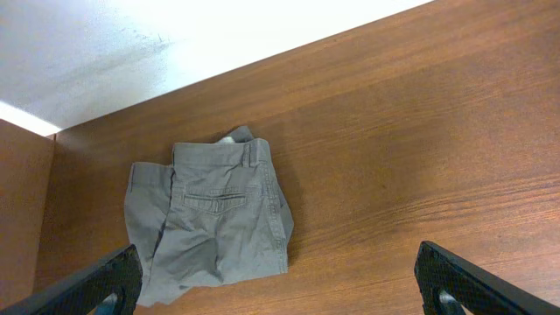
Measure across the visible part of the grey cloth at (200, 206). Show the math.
Real size ≈ 25.0 cm
Edge pixels: (183, 143), (221, 284)
Size in pixels = √((221 − 183)² + (284 − 143)²) = 146 px
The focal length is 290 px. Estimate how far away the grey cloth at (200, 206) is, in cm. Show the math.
Distance = focal length × real size / size in pixels = 290 × 25.0 / 146 = 49.7 cm
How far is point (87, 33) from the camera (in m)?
0.49
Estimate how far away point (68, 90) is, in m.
0.61
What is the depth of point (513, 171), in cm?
42.6
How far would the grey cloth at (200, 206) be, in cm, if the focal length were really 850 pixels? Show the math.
Distance = focal length × real size / size in pixels = 850 × 25.0 / 146 = 145.5 cm
